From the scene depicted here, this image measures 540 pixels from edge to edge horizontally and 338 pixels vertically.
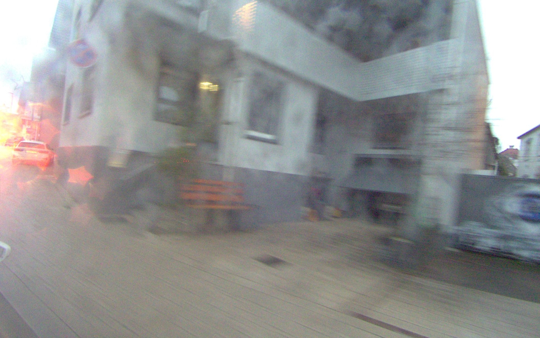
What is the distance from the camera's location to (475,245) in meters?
7.54

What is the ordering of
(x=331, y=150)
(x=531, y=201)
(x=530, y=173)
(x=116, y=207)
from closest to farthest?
(x=116, y=207)
(x=531, y=201)
(x=331, y=150)
(x=530, y=173)

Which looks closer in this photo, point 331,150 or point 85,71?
point 85,71

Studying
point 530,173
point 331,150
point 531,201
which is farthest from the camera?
point 530,173

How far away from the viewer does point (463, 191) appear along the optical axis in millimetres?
7688

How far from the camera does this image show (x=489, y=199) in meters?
7.36

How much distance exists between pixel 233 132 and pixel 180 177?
5.81ft

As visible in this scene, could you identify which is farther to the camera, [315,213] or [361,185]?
[361,185]

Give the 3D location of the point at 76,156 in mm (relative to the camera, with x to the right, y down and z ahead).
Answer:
(-5279, -523, 7517)

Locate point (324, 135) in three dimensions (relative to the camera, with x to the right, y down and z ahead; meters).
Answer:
(2.02, -1.49, 10.58)

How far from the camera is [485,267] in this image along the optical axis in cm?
623

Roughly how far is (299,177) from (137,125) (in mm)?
4306

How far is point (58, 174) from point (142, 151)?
680cm

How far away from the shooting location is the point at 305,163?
784cm

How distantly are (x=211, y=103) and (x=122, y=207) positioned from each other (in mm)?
3045

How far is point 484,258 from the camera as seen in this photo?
7.14 meters

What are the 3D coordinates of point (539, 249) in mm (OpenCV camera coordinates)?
(6632, 1738, 6874)

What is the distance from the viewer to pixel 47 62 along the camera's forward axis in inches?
234

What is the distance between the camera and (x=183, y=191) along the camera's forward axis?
557 cm

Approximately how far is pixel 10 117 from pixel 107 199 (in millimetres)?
35748

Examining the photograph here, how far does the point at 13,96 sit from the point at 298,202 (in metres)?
43.3

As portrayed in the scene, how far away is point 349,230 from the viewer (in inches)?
297

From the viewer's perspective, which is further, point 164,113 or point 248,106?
point 164,113
